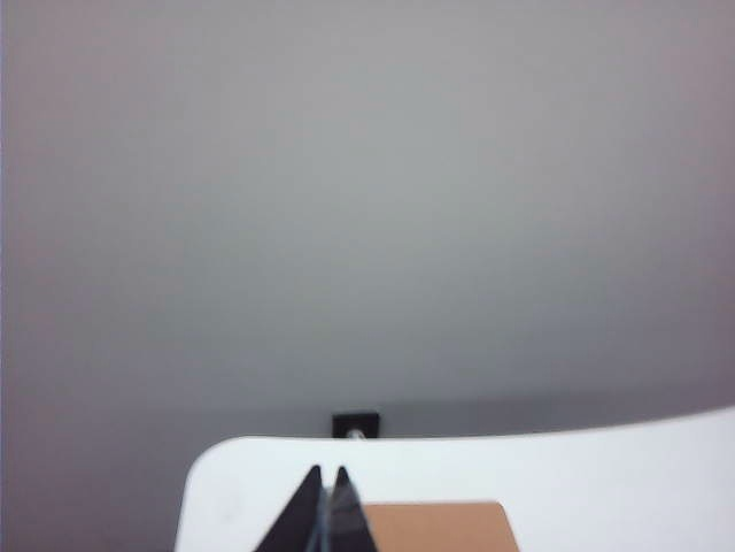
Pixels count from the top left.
1. how much do we translate the arm in the plane at right angles to the fingers to target the notebook @ column 448, row 528
Use centimeters. Answer in JSON. Use signs: + is right and down.
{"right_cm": 6.6, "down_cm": 30.9}
2. Forward distance along the tool axis, fingertips to the notebook @ column 448, row 528? Use centimeters. Answer in JSON.
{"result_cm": 21.3}
